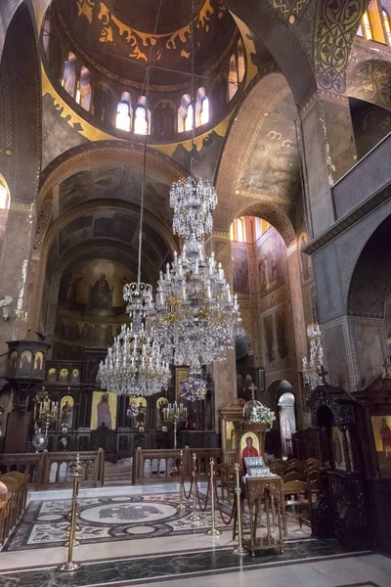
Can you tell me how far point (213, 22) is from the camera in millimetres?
13344

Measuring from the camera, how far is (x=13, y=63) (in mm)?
9836

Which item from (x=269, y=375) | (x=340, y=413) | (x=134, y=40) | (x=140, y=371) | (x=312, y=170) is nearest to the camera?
(x=340, y=413)

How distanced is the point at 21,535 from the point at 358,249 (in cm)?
683

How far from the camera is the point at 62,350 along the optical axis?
821 inches

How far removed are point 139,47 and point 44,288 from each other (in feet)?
36.3

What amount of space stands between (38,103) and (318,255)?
920 centimetres

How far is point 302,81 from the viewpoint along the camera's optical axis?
781 cm

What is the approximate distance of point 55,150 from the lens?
12562 millimetres

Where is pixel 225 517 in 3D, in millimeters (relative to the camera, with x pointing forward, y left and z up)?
(6836, -548, -4104)

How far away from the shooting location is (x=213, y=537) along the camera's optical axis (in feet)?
18.0

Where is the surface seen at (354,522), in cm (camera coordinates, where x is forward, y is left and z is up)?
(503, -215, -310)

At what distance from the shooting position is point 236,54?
12.8 meters

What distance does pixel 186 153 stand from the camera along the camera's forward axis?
14188mm

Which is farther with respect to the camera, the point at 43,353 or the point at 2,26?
the point at 43,353

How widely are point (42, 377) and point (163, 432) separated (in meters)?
8.13

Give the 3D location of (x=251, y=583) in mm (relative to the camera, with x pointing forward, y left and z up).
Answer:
(3824, -578, -2979)

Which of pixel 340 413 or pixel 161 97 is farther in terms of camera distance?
pixel 161 97

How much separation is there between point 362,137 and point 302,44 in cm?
494

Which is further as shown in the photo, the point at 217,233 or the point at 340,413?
the point at 217,233

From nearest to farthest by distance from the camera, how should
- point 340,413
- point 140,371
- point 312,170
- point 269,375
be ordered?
1. point 340,413
2. point 312,170
3. point 140,371
4. point 269,375

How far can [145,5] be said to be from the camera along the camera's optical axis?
44.5ft

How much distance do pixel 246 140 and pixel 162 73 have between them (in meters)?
4.86
